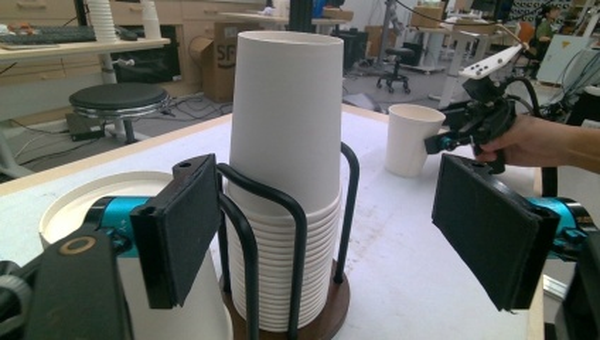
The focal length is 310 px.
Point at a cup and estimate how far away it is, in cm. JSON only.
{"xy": [415, 121], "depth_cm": 40.0}
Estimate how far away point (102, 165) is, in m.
0.427
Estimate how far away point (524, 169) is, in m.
0.504
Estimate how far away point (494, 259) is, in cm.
7.6
